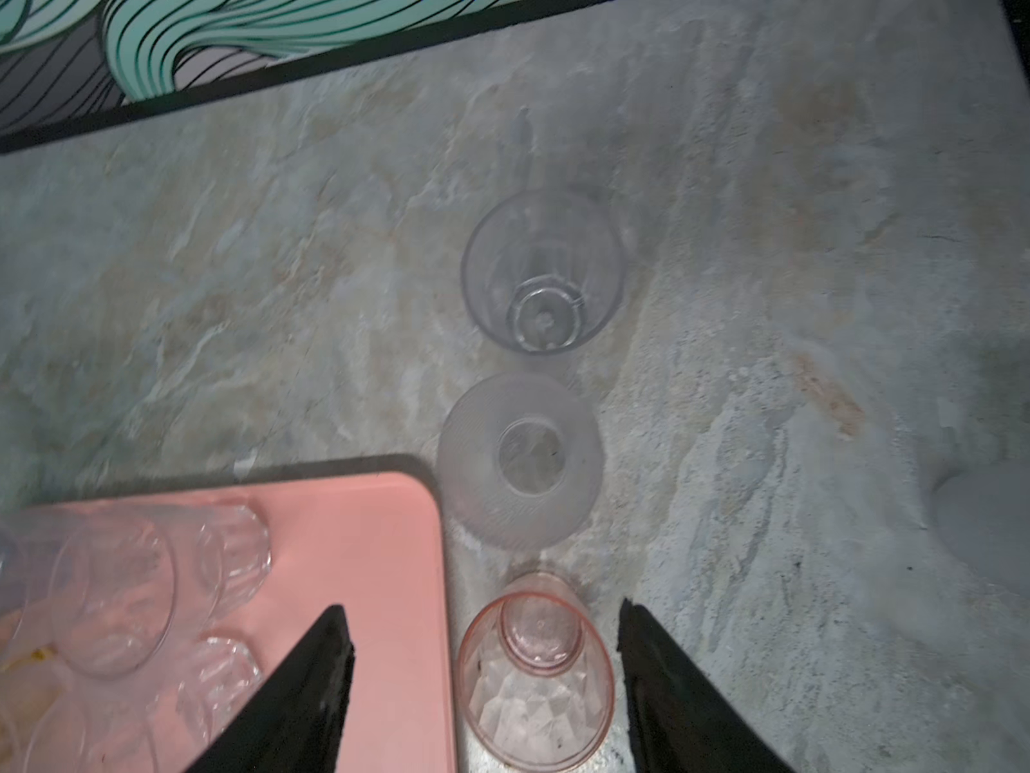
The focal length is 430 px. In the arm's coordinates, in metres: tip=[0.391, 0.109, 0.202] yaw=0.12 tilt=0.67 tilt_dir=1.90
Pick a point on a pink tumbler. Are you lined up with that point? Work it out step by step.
Pink tumbler: pixel (535, 675)
Spot straight below the gripper: (525, 524)
Error right in the picture ≈ 0.008 m
Error up in the picture ≈ -0.060 m
Picture right, in the arm's axes = (cos(yaw), sin(yaw)) = (cos(0.12), sin(0.12)) = (0.993, 0.120)
Picture up, in the arm's axes = (-sin(yaw), cos(yaw)) = (-0.120, 0.993)
Move = error right × picture right + error up × picture up = 0.008 × (0.993, 0.120) + (-0.060) × (-0.120, 0.993) = (0.015, -0.059) m
New position = tip + move = (0.391, 0.109) + (0.015, -0.059) = (0.406, 0.050) m
Length of the move = √(0.015² + (-0.059)²) = 0.061 m
Lined up (within 0.02 m)? 0.061 ≥ 0.02, so no
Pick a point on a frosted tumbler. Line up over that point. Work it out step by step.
Frosted tumbler: pixel (517, 461)
Spot straight below the gripper: (525, 524)
Error right in the picture ≈ -0.004 m
Error up in the picture ≈ 0.039 m
Picture right, in the arm's axes = (cos(yaw), sin(yaw)) = (cos(0.12), sin(0.12)) = (0.993, 0.120)
Picture up, in the arm's axes = (-sin(yaw), cos(yaw)) = (-0.120, 0.993)
Move = error right × picture right + error up × picture up = -0.004 × (0.993, 0.120) + 0.039 × (-0.120, 0.993) = (-0.009, 0.038) m
New position = tip + move = (0.391, 0.109) + (-0.009, 0.038) = (0.382, 0.147) m
Length of the move = √((-0.009)² + 0.038²) = 0.039 m
Lined up already (within 0.02 m)? 0.039 ≥ 0.02, so no
